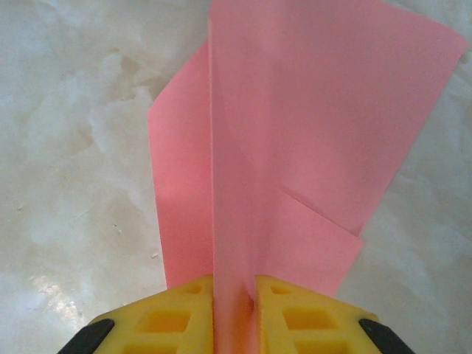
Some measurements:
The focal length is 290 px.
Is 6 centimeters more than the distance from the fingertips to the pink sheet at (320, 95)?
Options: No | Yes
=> No
